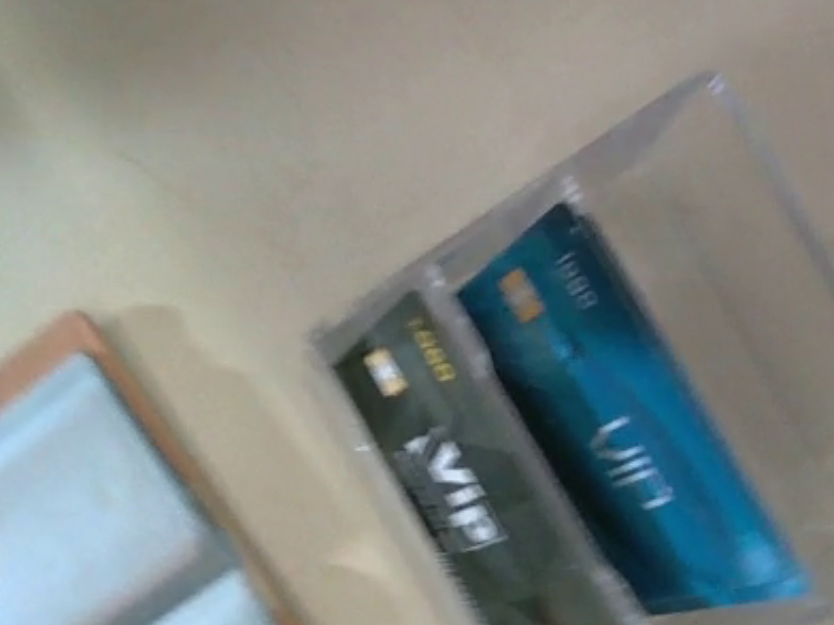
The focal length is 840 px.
What is the true length of the blue credit card at (611, 411), not its size in pixels? Use a full sentence. Judging from the image, the blue credit card at (611, 411) is about 86 millimetres long.
How far are the thin credit card at (441, 436) and the blue credit card at (611, 411) from each other? Use a full sentence. The blue credit card at (611, 411) lies at a distance from the thin credit card at (441, 436) of about 41 millimetres.
how far away is the blue credit card at (611, 411) from the camera in this shot
Use a full sentence. The z-distance from the camera to the blue credit card at (611, 411) is 172 millimetres.
How far off is the thin credit card at (441, 436) from whoever took this picture? Use a full sentence. From the viewpoint of this photo, the thin credit card at (441, 436) is 190 millimetres away.
